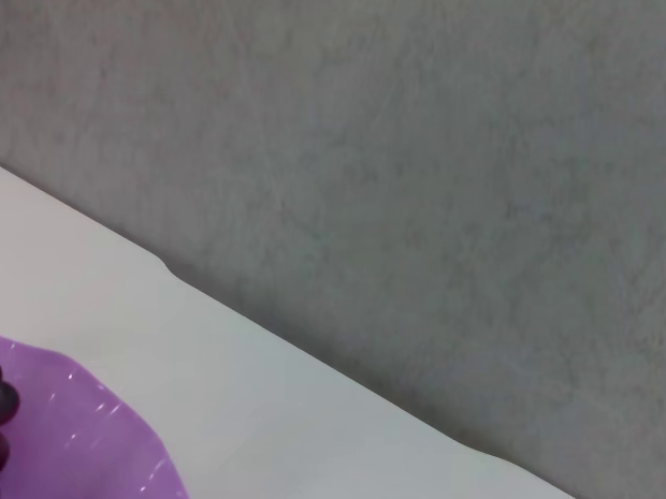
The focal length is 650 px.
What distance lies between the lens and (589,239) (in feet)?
1.681

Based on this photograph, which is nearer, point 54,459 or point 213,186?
point 54,459

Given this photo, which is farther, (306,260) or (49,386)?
(306,260)

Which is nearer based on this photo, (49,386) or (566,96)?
(49,386)

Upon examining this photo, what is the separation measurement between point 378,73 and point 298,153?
0.107m

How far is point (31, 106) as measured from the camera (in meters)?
0.761

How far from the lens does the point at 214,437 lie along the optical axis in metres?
0.397

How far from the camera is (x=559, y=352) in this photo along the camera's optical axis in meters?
0.527

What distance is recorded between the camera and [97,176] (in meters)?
0.727

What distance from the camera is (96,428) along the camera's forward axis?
282 millimetres

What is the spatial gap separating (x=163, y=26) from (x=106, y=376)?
0.408m

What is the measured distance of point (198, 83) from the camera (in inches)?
26.20

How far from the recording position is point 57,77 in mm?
742

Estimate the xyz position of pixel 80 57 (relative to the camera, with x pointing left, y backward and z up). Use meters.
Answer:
(0.279, -0.727, 0.212)

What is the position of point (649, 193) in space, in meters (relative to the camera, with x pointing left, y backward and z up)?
(-0.238, -0.493, 0.042)

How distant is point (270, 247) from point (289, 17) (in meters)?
0.219

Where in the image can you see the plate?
(85,442)

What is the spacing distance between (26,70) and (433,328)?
55.5 centimetres
